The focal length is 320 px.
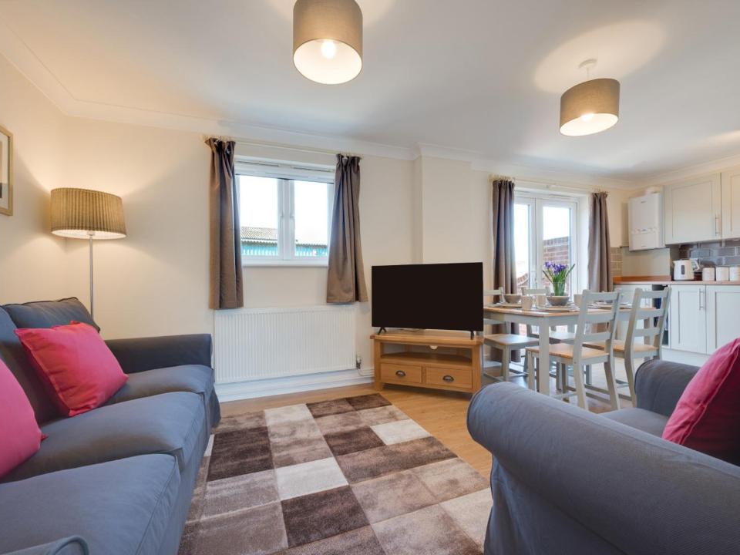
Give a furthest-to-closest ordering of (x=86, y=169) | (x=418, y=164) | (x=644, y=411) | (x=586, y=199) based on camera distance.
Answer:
(x=586, y=199)
(x=418, y=164)
(x=86, y=169)
(x=644, y=411)

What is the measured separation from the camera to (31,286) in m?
2.13

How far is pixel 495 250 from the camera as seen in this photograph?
388cm

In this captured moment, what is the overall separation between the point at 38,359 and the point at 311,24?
1814 mm

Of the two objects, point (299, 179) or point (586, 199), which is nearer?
point (299, 179)

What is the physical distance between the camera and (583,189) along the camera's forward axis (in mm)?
4531

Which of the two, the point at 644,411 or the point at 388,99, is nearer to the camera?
the point at 644,411

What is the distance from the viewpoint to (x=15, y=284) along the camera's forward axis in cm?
198

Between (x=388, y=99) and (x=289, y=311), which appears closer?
(x=388, y=99)

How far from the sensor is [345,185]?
322 centimetres

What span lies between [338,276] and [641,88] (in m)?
2.87

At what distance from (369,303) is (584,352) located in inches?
77.1

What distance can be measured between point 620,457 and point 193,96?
3196 millimetres

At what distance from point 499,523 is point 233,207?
9.32 feet

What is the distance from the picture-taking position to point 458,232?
367 cm

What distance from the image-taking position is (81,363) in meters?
1.39

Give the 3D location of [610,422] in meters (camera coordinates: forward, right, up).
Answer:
(0.75, 0.56, -0.34)

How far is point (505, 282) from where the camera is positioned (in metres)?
3.86

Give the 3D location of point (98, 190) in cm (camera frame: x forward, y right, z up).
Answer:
(258, -225, 72)

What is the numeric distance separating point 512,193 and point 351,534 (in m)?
3.86

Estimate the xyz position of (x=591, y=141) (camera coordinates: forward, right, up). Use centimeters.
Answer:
(341, 234, 144)

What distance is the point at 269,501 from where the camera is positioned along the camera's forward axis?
4.98 feet

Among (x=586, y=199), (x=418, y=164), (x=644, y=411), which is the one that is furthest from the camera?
(x=586, y=199)
